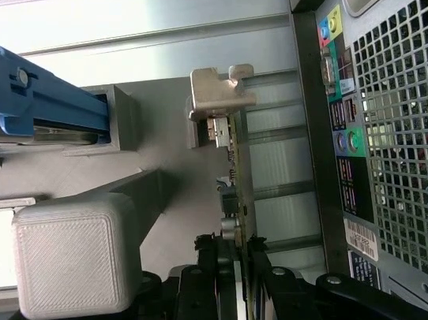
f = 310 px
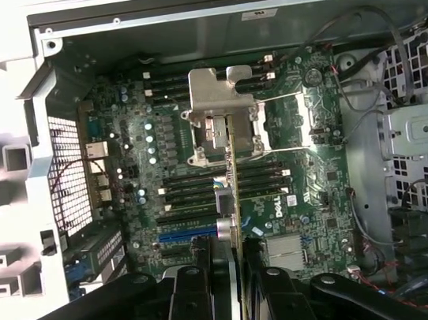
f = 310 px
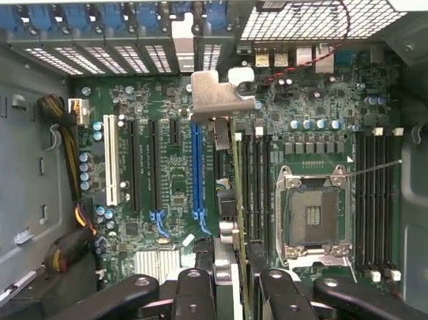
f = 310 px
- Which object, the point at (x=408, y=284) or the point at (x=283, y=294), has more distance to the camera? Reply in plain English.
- My answer is the point at (x=408, y=284).
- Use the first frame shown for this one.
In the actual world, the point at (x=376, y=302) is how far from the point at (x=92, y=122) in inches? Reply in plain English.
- They're about 5.4 inches apart.
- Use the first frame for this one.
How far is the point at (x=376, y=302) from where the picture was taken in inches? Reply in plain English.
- It's roughly 3.5 inches from the lens.
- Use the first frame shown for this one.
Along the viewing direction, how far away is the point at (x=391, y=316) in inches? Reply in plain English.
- It's 3.3 inches away.
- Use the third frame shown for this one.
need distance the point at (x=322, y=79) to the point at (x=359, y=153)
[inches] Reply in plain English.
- Roughly 3.3 inches.
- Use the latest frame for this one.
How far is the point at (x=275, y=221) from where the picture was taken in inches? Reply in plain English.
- Approximately 12.3 inches.
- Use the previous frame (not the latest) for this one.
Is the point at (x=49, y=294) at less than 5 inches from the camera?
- No.
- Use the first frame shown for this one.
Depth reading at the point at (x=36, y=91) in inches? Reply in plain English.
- That's 3.8 inches.
